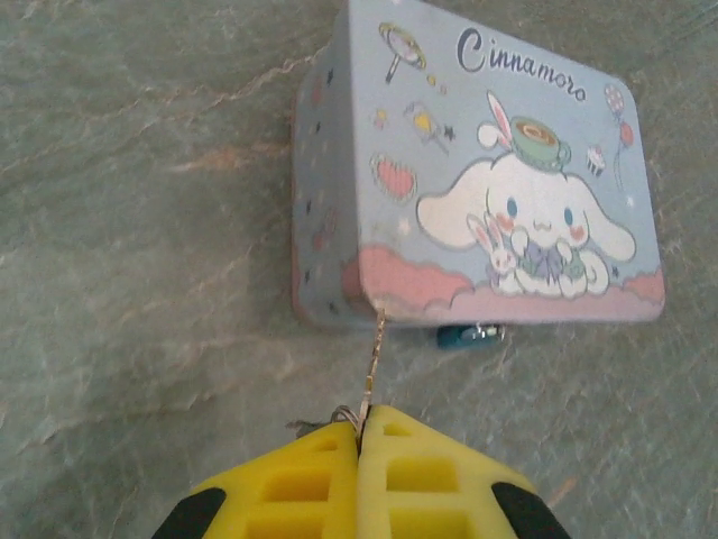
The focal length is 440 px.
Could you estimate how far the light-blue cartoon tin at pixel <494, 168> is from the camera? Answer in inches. Roughly 7.0 in
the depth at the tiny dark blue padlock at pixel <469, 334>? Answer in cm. Roughly 23.5 cm
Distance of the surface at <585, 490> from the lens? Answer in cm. Roughly 27.3 cm
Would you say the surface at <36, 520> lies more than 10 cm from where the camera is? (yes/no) Yes
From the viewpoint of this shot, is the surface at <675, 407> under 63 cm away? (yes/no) Yes
